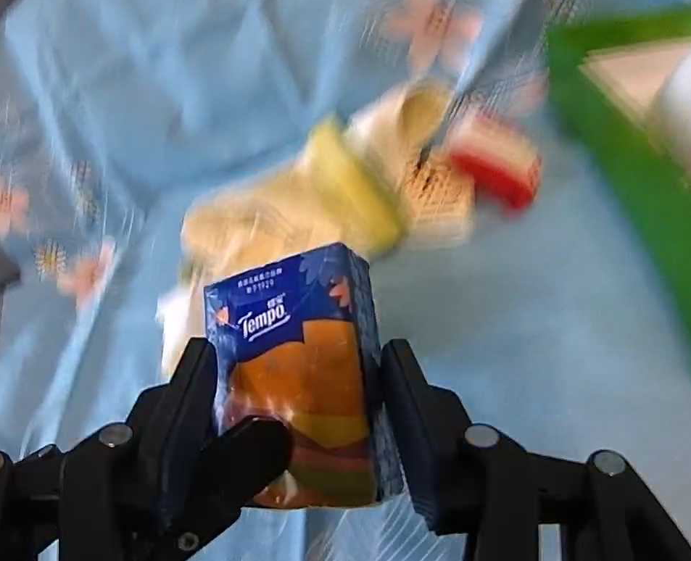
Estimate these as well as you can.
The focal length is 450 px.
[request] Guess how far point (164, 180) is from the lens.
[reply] 49.4 centimeters
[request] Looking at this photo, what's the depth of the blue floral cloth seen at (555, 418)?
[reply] 20.2 centimeters
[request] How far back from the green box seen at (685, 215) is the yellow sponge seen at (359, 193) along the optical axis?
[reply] 9.1 centimeters
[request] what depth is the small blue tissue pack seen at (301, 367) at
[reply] 10.4 centimeters
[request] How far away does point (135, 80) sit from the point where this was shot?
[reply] 40.2 centimeters
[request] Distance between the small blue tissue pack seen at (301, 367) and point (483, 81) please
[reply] 37.0 centimeters
